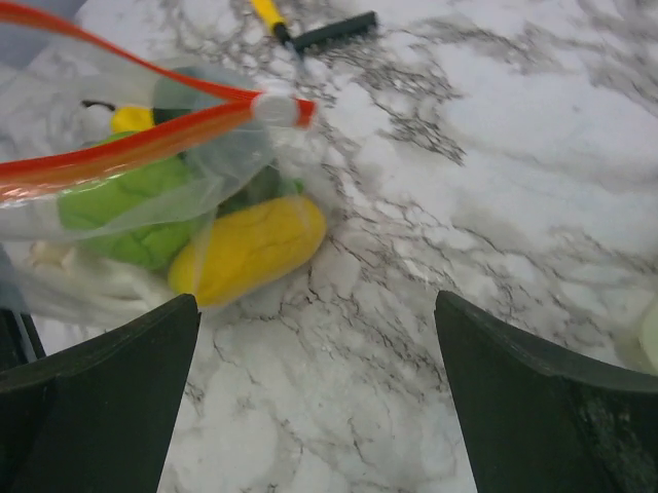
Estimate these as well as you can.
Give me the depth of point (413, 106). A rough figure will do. ~12 inches
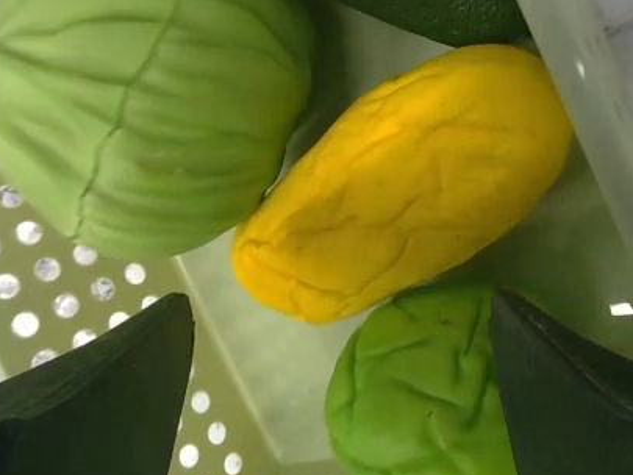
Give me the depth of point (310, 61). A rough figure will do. ~7 inches
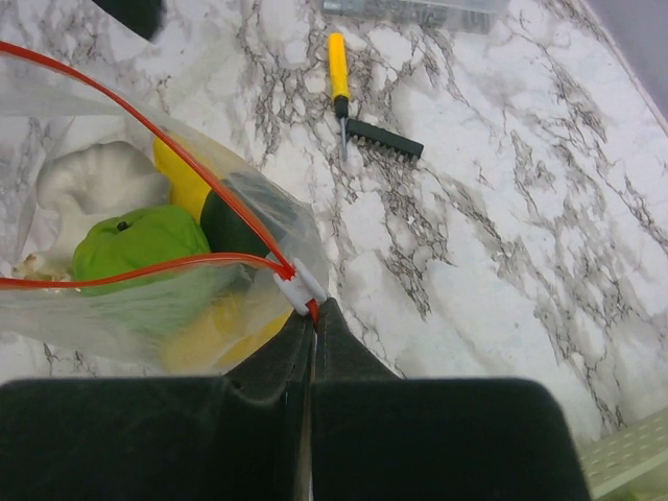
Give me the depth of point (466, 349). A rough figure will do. ~14 inches
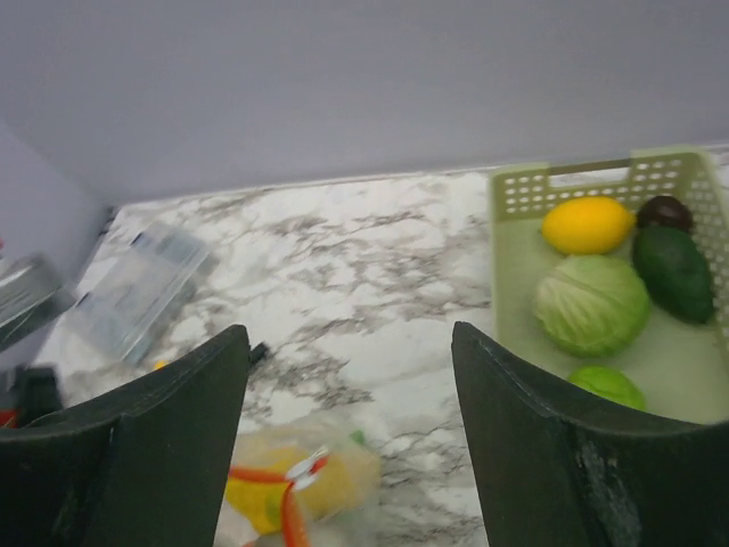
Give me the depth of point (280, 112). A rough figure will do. ~24 inches
